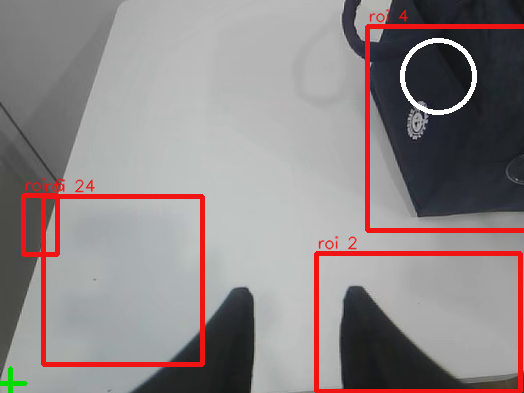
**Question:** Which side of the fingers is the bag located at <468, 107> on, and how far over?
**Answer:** 5.0 inches to the right

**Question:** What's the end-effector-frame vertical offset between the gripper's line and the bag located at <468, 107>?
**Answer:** 0.8 inches up

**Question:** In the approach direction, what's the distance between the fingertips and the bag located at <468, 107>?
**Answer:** 8.9 inches

